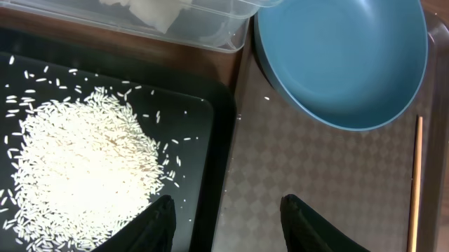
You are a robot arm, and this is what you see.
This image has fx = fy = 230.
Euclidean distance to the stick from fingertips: 13 inches
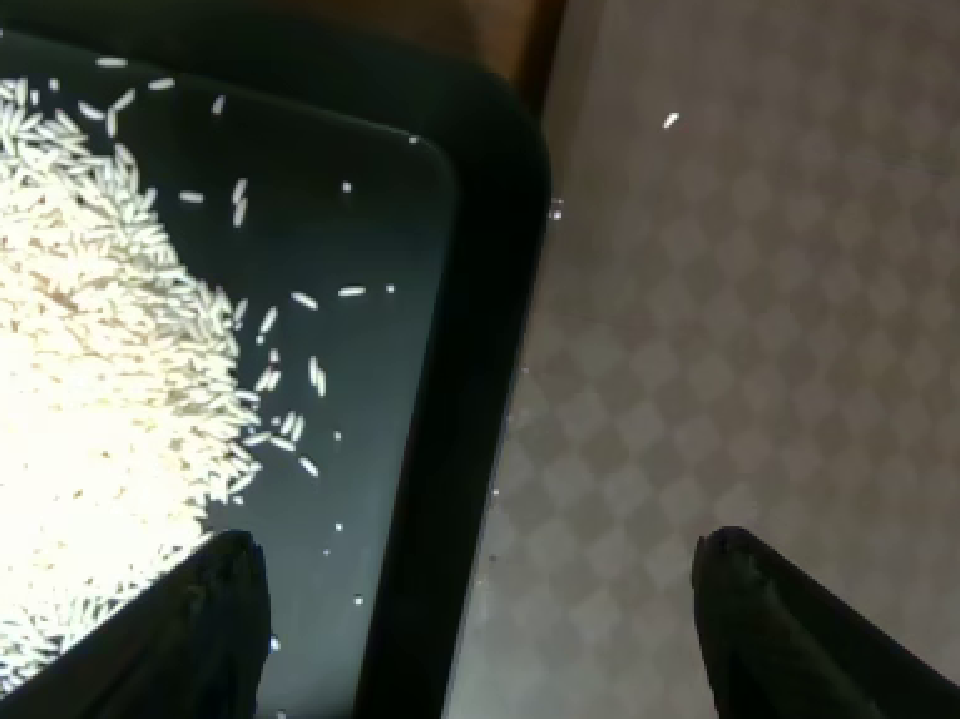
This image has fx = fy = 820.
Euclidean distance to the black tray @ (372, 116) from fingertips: 5 inches
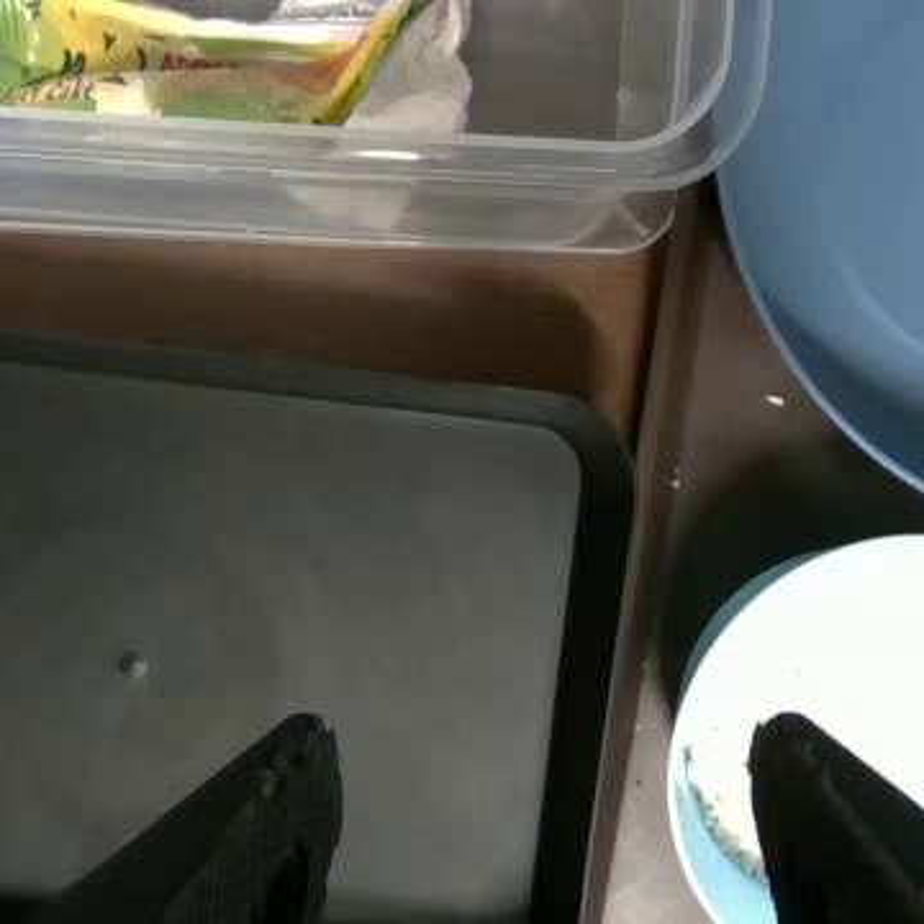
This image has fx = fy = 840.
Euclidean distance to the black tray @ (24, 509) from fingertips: 8 inches
